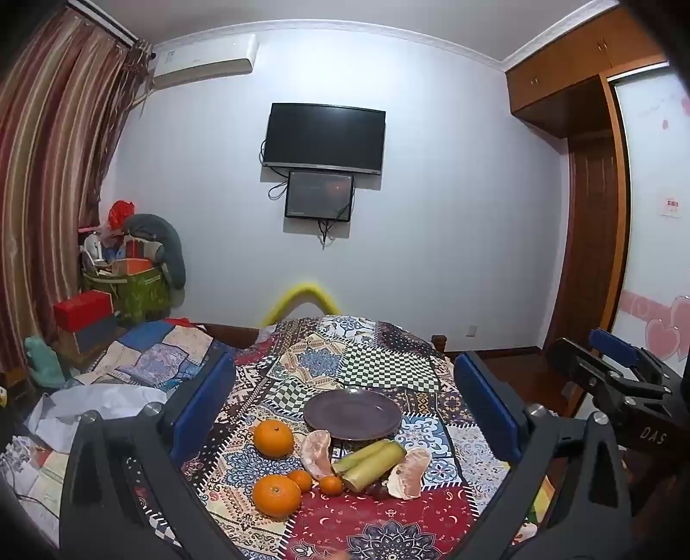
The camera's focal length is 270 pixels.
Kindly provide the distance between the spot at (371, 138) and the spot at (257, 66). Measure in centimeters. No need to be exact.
104 cm
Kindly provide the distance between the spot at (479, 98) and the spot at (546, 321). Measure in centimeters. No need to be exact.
202 cm
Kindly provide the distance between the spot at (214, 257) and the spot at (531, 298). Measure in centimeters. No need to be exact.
252 cm
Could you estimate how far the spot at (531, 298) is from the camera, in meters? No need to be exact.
1.89 m
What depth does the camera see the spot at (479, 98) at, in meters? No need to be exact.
1.51 m
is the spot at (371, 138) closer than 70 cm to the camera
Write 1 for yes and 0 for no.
0
